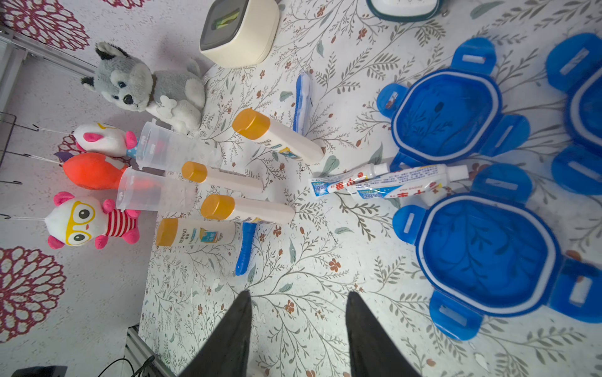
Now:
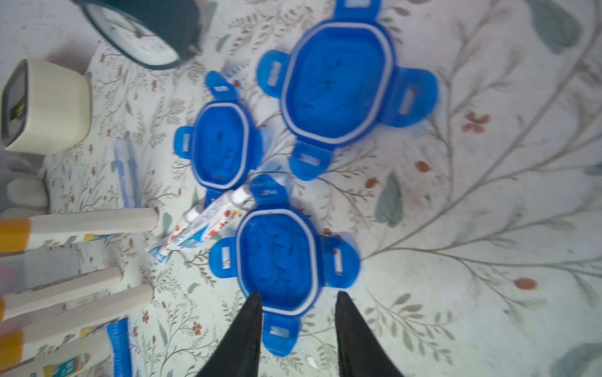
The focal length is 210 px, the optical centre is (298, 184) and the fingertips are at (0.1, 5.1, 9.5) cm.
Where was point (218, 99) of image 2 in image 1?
[459, 69]
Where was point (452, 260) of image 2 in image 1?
out of view
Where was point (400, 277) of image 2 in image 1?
out of view
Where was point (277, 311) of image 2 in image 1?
[461, 297]
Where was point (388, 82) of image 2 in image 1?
out of view
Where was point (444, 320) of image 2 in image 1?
out of view
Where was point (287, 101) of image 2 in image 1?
[582, 98]
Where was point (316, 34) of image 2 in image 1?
out of view
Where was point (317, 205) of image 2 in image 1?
[570, 223]
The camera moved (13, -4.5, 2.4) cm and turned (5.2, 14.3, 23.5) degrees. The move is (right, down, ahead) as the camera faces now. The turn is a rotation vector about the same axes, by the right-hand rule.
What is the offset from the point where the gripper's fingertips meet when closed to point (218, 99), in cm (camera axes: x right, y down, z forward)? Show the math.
Same point in image 1: (459, 69)
Lens distortion: small
Corrected for the turn = (459, 69) rotated by (-5.2, -14.3, -23.5) degrees = (340, 68)
Disparity in x = 340 - 218 = 122 px
Pixels from centre = 340 - 298 = 42 px
Depth = (focal length * move right - pixels from centre * move ahead) / disparity = (210 * 13 - 42 * 2.4) / 122 = (2730 - 100.8) / 122 = 2629.2 / 122 = 21.6 cm
Right of the camera ~ -8.2 cm
Down from the camera ~ -8.1 cm
Offset = (right, down, depth) - fingertips = (-8.2, -8.1, 21.6) - (0.1, 5.1, 9.5) = (-8.3, -13.2, 12.1) cm
If I closed now, would that point be between the fingertips? no
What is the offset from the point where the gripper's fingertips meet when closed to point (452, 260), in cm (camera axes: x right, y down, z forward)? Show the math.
Same point in image 1: out of view, so can't triangulate
Depth ~ 12.3 cm
Right of the camera ~ 9.0 cm
Down from the camera ~ 4.2 cm
Offset = (right, down, depth) - fingertips = (9.0, 4.2, 12.3) - (0.1, 5.1, 9.5) = (8.9, -0.9, 2.8) cm
If I closed now, would that point be between the fingertips? no
